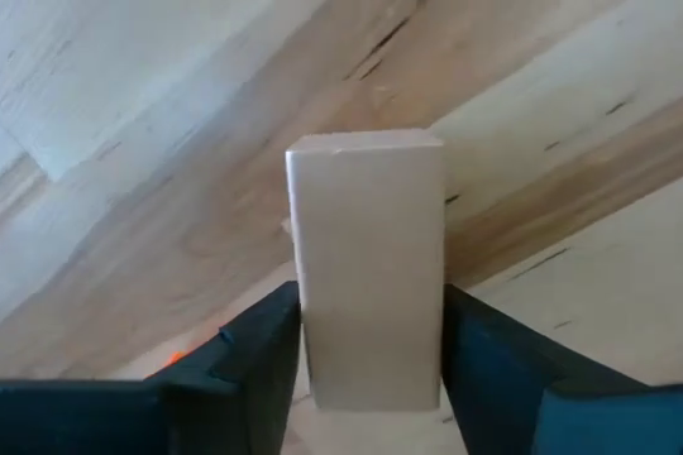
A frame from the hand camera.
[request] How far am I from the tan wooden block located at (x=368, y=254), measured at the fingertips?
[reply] 0.028 metres
